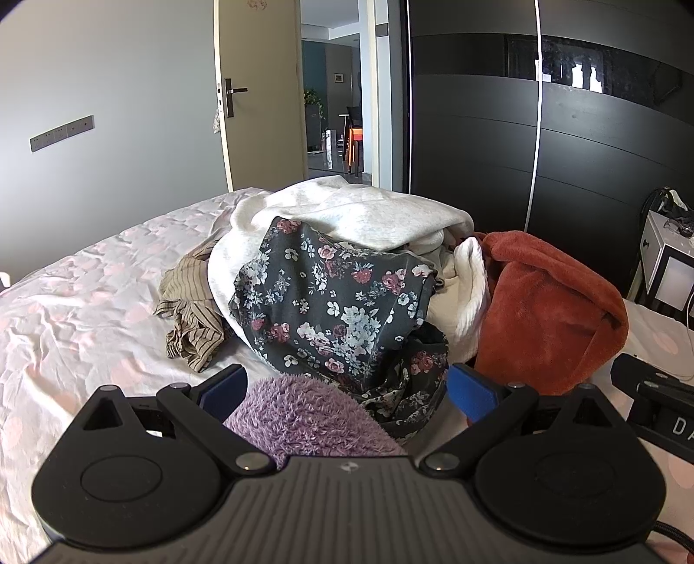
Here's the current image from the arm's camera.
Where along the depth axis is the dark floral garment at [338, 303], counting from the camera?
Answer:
29.9cm
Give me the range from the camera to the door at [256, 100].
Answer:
178.7cm
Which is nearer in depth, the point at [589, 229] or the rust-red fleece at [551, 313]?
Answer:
The rust-red fleece at [551, 313]
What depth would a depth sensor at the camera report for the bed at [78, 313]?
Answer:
58.0cm
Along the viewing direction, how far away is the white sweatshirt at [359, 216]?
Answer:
41.7cm
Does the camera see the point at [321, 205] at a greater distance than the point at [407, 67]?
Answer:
No
